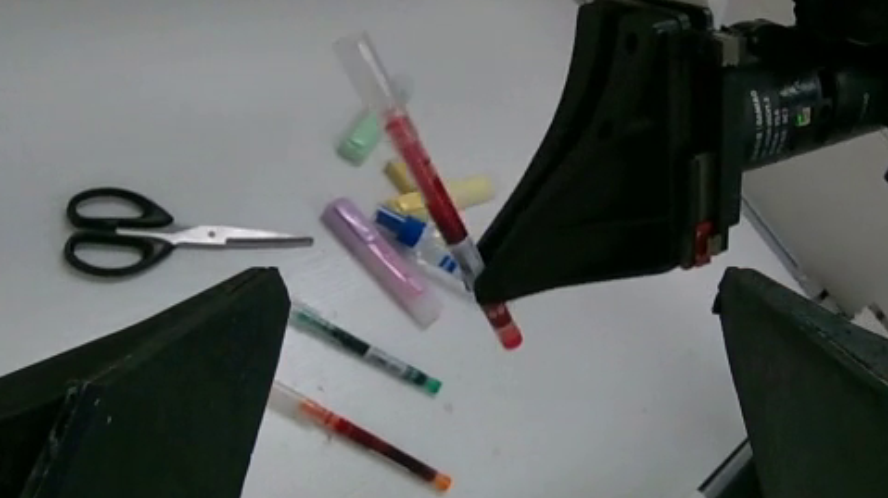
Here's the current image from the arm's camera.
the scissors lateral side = Left.
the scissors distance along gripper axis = 20 centimeters.
